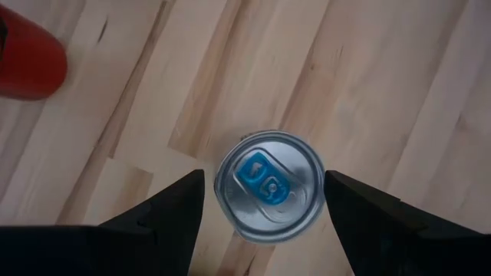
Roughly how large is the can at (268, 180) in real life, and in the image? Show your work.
Actual span ~ 5.6 cm
Opposite edges: (241, 140), (303, 232)
Apparent span = sqrt((303 - 241)**2 + (232 - 140)**2) = 111 px
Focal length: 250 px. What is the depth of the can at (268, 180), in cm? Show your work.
Depth = focal length * actual span / apparent span = 250 * 5.6 / 111 = 12.6 cm
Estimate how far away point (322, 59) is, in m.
0.250
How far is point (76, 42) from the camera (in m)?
0.218
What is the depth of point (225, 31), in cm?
23.5
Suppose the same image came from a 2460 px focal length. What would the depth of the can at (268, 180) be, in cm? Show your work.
Depth = focal length * actual span / apparent span = 2460 * 5.6 / 111 = 124.1 cm
